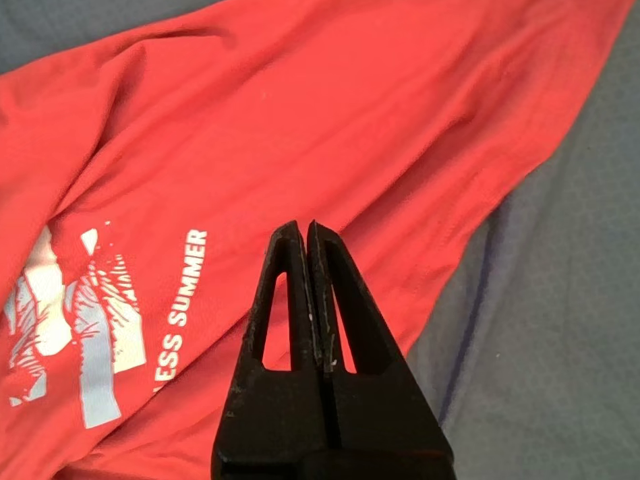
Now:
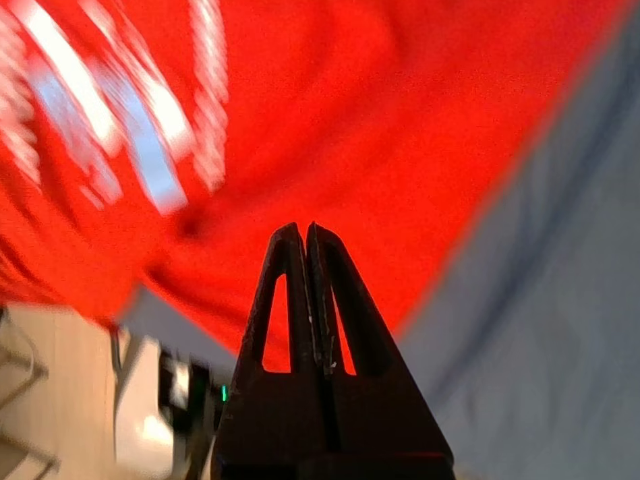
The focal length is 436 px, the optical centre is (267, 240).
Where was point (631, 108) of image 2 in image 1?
[483, 310]
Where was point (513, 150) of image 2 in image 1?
[405, 341]
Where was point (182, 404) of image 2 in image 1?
out of view
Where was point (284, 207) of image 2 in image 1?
[212, 395]
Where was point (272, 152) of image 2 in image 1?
[202, 343]
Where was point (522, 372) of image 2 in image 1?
out of view
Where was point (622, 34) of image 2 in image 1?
[467, 259]
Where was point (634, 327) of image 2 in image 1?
out of view
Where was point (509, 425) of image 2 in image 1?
out of view
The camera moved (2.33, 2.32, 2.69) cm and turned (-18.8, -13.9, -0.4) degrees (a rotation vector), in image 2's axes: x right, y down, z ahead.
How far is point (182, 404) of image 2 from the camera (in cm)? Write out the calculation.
Same point in image 1: out of view, so can't triangulate
Depth by eye: about 92.1 cm
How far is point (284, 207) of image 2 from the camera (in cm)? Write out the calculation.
Same point in image 1: (212, 395)
Lens distortion: small
Corrected for the turn = (212, 395) rotated by (18.8, 13.9, 0.4) degrees = (319, 245)
Parallax in y = 245 - 207 = 38 px
Pixels from centre = 245 - 240 = 5 px
Depth = (focal length * move down - pixels from centre * move ahead) / parallax = (436 * 2.32 - 5 * 2.69) / 38 = (1011.52 - 13.45) / 38 = 998.07 / 38 = 26.3 cm
